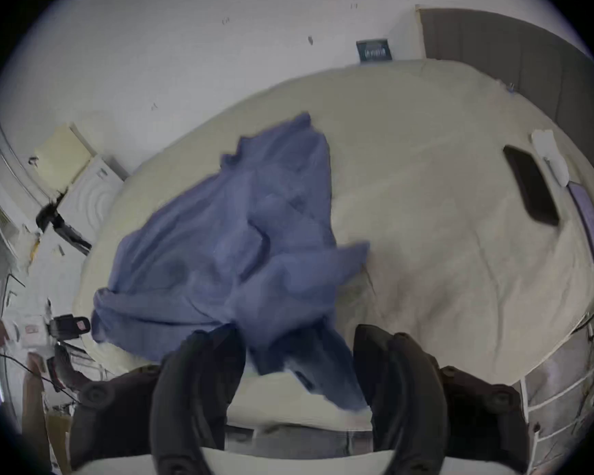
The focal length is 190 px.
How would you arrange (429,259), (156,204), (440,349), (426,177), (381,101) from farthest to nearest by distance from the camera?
1. (156,204)
2. (381,101)
3. (426,177)
4. (429,259)
5. (440,349)

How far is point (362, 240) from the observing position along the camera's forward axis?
193mm

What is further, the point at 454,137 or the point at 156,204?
the point at 156,204

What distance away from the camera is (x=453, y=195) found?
0.175m

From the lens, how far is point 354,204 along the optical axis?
21.7 centimetres

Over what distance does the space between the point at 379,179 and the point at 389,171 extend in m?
0.020

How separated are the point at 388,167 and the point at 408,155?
4.2cm

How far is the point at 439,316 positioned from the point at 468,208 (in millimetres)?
126

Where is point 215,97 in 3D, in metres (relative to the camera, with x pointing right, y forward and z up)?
(-0.457, 0.841, 0.785)

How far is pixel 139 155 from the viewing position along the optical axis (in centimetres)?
104.7

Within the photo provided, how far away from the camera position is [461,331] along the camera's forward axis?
0.114m

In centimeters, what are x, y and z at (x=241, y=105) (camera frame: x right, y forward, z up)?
(-25.2, 73.0, 60.0)

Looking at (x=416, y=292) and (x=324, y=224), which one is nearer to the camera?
(x=416, y=292)

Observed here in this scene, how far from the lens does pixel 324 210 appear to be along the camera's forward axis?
0.737ft

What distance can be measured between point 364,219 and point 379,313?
0.328 feet

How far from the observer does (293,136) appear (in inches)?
12.88

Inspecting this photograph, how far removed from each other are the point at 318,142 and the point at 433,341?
31.3 cm

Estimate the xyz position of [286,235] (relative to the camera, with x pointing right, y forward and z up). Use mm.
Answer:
(-12, 218, 2)

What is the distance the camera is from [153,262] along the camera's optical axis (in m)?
0.297

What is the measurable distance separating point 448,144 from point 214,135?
25.71 inches

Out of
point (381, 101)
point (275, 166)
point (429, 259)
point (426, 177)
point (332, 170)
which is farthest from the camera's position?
point (381, 101)

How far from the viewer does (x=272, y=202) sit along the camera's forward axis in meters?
0.240

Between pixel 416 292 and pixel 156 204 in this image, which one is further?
pixel 156 204
